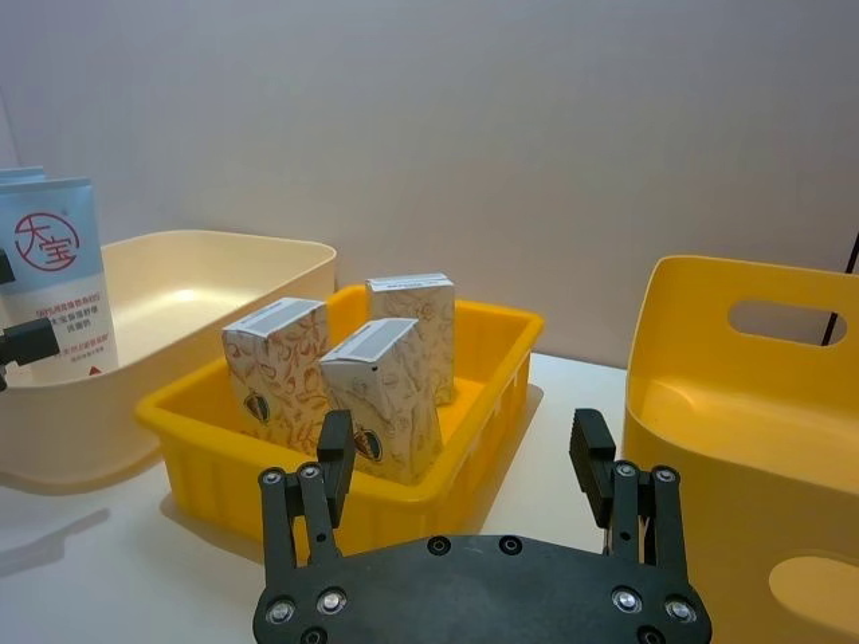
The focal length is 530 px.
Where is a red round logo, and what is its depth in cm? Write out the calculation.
Location: (46, 242)
Endpoints: (47, 213), (47, 270)
Span in the image = 270 - 213 = 57 px
Real span: about 3.6 cm
Depth = focal length * real span / span in the image = 530 * 3.6 / 57 = 33.5 cm
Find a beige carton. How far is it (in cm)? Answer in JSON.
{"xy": [373, 374], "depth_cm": 26.8}
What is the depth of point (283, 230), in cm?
60.2
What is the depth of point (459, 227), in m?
0.52
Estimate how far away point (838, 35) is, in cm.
36.1
